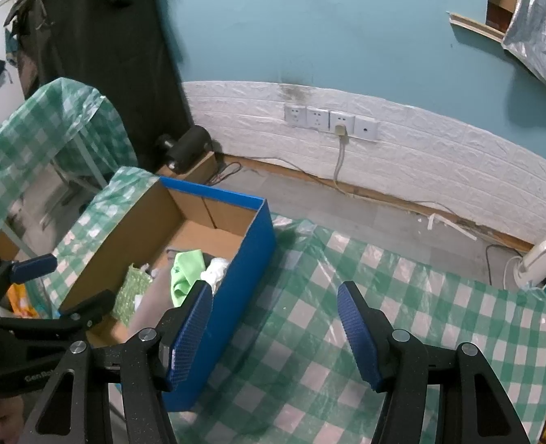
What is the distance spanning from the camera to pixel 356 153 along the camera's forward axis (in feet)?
2.803

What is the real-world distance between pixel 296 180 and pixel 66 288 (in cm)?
93.4

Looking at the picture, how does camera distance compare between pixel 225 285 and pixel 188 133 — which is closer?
pixel 225 285

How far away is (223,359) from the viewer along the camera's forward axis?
12.22 inches

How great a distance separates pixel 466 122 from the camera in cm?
54.7

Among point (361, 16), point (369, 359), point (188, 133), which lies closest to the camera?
point (369, 359)

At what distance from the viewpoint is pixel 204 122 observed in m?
1.092

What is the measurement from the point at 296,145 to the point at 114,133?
2.195 feet

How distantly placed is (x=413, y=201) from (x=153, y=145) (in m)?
1.112

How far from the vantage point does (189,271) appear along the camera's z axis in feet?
1.004

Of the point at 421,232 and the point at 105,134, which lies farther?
the point at 421,232

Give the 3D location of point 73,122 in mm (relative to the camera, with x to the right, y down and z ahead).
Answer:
(-509, -253, 450)

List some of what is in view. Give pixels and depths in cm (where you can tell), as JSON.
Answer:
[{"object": "box", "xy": [225, 285], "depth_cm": 27.6}, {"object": "white kettle", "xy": [542, 258]}, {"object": "green checked tablecloth", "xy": [408, 325]}]

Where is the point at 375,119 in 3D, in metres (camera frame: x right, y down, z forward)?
(0.331, -0.334, 0.719)

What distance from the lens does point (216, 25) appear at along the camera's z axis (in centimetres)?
68.2

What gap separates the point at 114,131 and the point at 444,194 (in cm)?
111.7

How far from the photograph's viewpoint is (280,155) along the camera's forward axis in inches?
41.01

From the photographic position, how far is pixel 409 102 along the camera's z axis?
0.615 m
